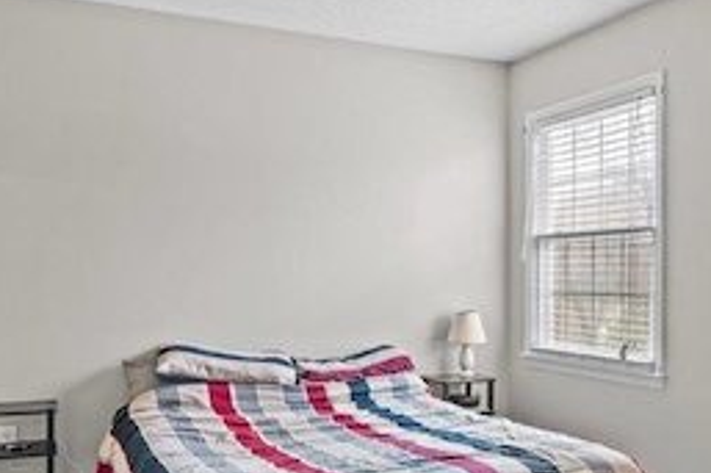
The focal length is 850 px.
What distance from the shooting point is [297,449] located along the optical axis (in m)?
3.23

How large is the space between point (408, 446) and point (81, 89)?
2470 millimetres

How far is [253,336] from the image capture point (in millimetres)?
4601

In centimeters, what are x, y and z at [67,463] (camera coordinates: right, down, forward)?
(-140, 112, 423)

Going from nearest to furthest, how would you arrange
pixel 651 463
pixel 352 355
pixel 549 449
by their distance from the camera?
pixel 549 449, pixel 651 463, pixel 352 355

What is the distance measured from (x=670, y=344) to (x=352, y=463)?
5.94 ft

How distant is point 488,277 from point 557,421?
3.23 feet

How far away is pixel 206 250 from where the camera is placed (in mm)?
4540

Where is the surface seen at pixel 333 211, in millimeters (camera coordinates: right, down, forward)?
(-108, -131, 4821)

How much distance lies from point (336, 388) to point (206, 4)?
6.63ft

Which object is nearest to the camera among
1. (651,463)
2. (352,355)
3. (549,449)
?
(549,449)

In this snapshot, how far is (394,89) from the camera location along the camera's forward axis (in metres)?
5.01

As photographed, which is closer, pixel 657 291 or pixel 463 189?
pixel 657 291

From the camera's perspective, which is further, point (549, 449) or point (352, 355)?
point (352, 355)

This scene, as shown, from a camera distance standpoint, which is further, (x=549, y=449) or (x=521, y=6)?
(x=521, y=6)

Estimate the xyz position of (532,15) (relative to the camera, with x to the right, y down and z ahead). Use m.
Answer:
(0.92, -1.13, 4.36)

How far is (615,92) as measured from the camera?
4.31 m

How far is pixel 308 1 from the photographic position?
14.0 ft

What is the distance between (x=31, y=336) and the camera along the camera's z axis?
4.20m

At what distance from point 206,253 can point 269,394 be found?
0.89m

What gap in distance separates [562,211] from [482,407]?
4.09ft

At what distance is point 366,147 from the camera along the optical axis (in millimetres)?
4922

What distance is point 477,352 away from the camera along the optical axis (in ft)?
16.7
